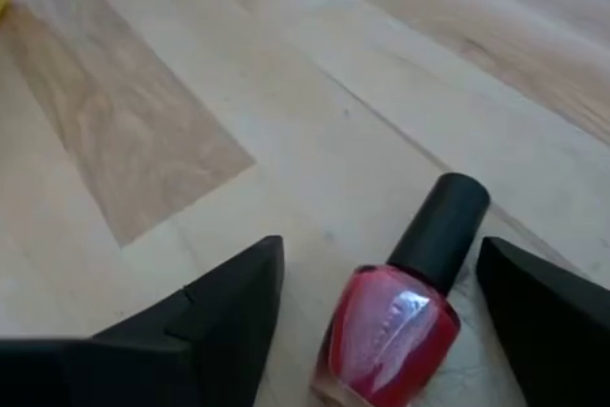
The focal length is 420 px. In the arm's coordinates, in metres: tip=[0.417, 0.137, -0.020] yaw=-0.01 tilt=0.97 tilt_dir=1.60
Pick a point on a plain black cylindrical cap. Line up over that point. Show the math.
Plain black cylindrical cap: pixel (442, 230)
Going straight down, the gripper lands at: (382, 256)
Error right in the image ≈ 0.014 m
Error up in the image ≈ 0.001 m
Image right, in the arm's axes = (cos(yaw), sin(yaw)) = (cos(-0.01), sin(-0.01)) = (1.000, -0.010)
Image up, in the arm's axes = (-sin(yaw), cos(yaw)) = (0.010, 1.000)
Move = error right × image right + error up × image up = 0.014 × (1.000, -0.010) + 0.001 × (0.010, 1.000) = (0.014, 0.001) m
New position = tip + move = (0.417, 0.137) + (0.014, 0.001) = (0.431, 0.138) m
Distance to move = √(0.014² + 0.001²) = 0.014 m
Lined up already (within 0.02 m)? 0.014 < 0.02, so yes
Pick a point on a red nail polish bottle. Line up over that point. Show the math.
Red nail polish bottle: pixel (391, 325)
Going straight down, the gripper lands at: (382, 256)
Error right in the image ≈ 0.000 m
Error up in the image ≈ -0.023 m
Image right, in the arm's axes = (cos(yaw), sin(yaw)) = (cos(-0.01), sin(-0.01)) = (1.000, -0.010)
Image up, in the arm's axes = (-sin(yaw), cos(yaw)) = (0.010, 1.000)
Move = error right × image right + error up × image up = 0.000 × (1.000, -0.010) + (-0.023) × (0.010, 1.000) = (0.000, -0.023) m
New position = tip + move = (0.417, 0.137) + (0.000, -0.023) = (0.417, 0.114) m
Distance to move = √(0.000² + (-0.023)²) = 0.023 m
Lined up already (within 0.02 m)? 0.023 ≥ 0.02, so no
